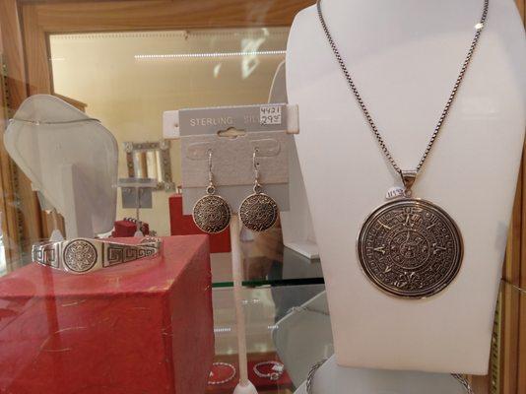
the silver bracelet located at (92,253) longest dimension = 5.9 cm
length (the earring located at (212,207)) = 3.9 cm
the earring located at (212,207) width (real) = 1.7 cm
grip width for the earring display card located at (234,151) = 4.9 cm
breadth of the aztec calendar pendant located at (410,248) = 4.8 cm
